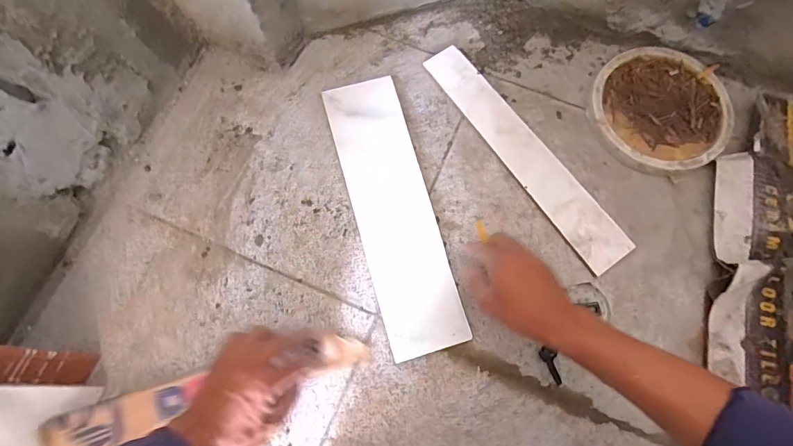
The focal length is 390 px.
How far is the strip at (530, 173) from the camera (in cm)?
56.8
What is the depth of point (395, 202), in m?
0.539
